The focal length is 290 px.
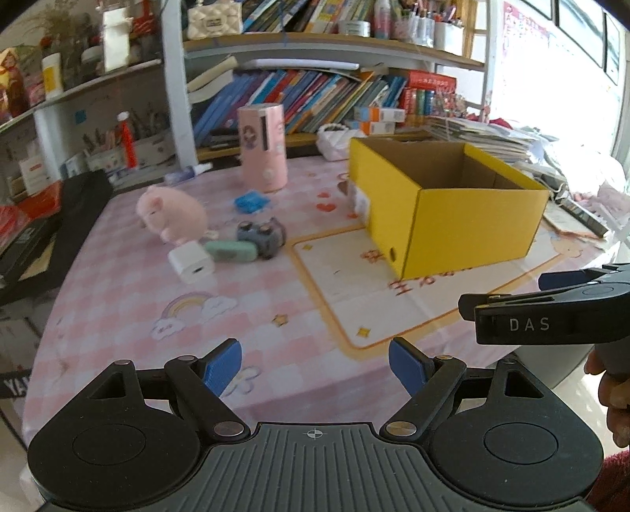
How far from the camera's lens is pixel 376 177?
36.9 cm

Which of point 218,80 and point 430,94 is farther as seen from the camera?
point 430,94

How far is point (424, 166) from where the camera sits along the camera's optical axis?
483 mm

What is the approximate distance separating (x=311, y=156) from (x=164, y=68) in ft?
1.474

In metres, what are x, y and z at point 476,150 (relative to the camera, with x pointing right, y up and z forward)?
(0.290, 0.222, 0.448)

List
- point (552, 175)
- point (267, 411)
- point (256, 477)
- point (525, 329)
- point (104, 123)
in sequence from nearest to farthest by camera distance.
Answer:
1. point (256, 477)
2. point (525, 329)
3. point (267, 411)
4. point (552, 175)
5. point (104, 123)

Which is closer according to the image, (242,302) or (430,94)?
(242,302)

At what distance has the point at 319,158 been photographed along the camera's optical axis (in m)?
0.707

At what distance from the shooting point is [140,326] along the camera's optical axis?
11.30 inches

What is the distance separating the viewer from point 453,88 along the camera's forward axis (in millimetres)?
817

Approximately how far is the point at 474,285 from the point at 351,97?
65.6 centimetres

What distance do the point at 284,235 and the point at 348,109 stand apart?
1.901 ft

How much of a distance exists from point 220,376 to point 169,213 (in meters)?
0.309

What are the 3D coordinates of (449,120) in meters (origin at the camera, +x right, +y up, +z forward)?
(0.361, 0.414, 0.671)

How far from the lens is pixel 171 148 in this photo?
2.429 ft

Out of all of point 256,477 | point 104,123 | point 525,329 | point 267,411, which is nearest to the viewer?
point 256,477

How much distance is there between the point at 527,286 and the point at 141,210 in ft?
1.762

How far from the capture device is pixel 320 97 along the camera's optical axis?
0.714 metres

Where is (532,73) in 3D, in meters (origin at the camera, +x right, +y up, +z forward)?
(1.231, 1.137, 1.041)

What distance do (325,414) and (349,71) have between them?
33.28 inches

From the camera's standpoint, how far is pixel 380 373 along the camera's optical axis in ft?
0.848

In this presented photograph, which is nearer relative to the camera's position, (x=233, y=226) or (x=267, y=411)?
(x=267, y=411)

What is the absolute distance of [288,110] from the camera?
71.1 centimetres
